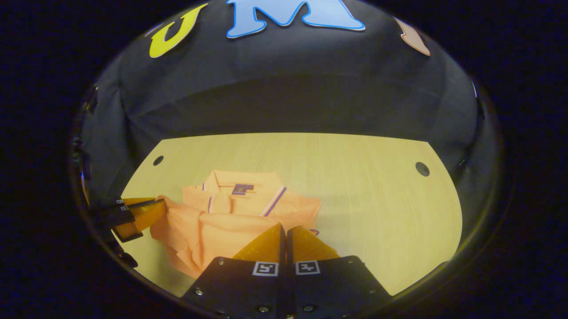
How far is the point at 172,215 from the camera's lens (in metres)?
0.19

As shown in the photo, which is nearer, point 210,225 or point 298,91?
point 210,225

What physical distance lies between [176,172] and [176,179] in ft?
0.11

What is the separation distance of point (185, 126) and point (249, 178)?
377 mm

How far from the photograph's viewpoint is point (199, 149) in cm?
39.0

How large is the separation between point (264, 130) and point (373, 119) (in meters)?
0.33

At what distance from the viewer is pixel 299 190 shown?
0.26 m

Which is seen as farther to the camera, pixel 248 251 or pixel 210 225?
pixel 210 225

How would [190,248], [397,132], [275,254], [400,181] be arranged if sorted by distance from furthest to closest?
1. [397,132]
2. [400,181]
3. [190,248]
4. [275,254]

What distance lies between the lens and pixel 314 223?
0.20 m

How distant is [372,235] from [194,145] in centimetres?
54.4

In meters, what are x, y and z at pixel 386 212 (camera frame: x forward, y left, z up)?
(0.195, -0.184, -0.101)

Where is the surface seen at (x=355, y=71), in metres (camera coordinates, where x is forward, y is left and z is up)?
(0.244, -0.173, 0.253)

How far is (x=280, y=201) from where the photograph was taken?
244 mm

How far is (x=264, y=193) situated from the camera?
25.2cm

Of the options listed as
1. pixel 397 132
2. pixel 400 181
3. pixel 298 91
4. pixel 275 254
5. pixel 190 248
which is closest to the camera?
pixel 275 254

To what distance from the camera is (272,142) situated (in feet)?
1.24

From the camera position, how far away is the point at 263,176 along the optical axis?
0.913ft

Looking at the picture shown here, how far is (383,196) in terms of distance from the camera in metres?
0.22

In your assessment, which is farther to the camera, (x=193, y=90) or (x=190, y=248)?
(x=193, y=90)

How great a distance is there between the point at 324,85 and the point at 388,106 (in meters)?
0.20

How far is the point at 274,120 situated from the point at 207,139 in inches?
9.41

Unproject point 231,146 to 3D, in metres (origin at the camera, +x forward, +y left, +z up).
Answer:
(0.382, 0.149, 0.052)
